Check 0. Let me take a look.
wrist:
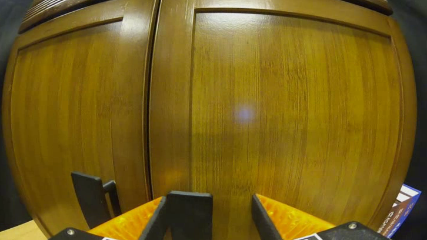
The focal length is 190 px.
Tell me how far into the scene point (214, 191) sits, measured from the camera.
5.7 inches
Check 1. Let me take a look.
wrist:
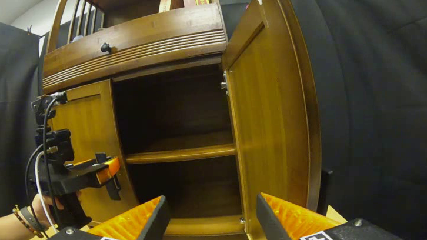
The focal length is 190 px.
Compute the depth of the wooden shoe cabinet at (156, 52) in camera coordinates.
15.5 inches
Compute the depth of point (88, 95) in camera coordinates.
16.1 inches
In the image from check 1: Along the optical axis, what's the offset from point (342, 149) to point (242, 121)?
-21.7 inches
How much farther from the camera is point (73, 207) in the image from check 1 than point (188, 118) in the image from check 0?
5.3 inches
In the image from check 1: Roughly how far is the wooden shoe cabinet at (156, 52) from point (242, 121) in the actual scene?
10.3 inches
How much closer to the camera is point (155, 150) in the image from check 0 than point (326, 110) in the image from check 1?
28.6 inches
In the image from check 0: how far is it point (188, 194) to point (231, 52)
5.0 inches
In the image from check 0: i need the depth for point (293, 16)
5.0 inches
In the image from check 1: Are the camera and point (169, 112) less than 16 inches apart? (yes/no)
no
